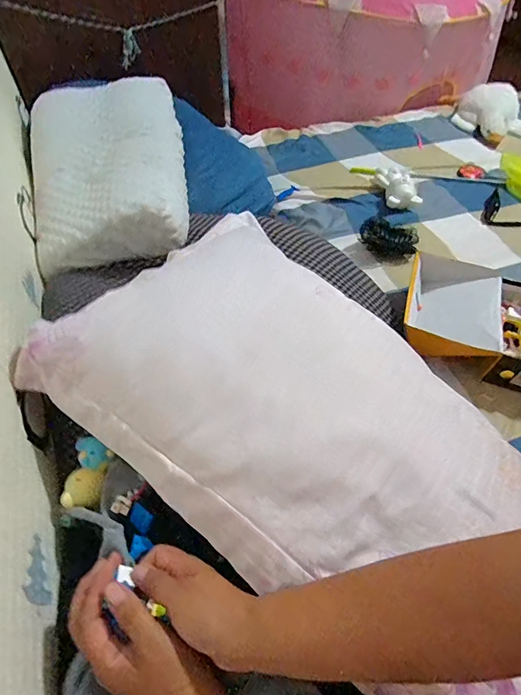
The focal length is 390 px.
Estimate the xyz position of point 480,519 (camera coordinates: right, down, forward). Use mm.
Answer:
(207, 162, 370)

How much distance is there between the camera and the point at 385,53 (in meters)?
1.191

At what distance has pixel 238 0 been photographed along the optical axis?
4.258 ft

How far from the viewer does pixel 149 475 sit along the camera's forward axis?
0.403 meters

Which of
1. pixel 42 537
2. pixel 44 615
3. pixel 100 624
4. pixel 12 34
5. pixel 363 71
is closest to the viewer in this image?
pixel 100 624

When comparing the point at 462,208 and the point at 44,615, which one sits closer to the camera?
the point at 44,615

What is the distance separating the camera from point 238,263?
53.4 cm

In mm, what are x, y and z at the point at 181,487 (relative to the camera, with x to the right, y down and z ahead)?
(-77, 137, 387)

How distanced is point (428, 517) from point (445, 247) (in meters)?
0.693

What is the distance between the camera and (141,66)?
1052 mm

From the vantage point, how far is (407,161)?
3.833ft

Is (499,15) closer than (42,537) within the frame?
No

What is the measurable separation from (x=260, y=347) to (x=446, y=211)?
2.542ft

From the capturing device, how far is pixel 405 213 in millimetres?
960

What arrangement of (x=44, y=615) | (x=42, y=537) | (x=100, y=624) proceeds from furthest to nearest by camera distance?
(x=42, y=537) → (x=44, y=615) → (x=100, y=624)

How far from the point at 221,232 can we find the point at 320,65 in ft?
3.373

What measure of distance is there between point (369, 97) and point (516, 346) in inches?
43.06

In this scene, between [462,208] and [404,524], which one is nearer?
[404,524]

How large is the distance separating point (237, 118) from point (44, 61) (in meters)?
0.963

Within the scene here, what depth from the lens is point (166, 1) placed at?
99.3 centimetres

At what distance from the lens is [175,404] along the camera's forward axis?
1.326 ft

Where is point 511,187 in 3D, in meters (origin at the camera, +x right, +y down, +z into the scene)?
(0.646, -0.413, 1.015)

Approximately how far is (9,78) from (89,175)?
43.8 cm
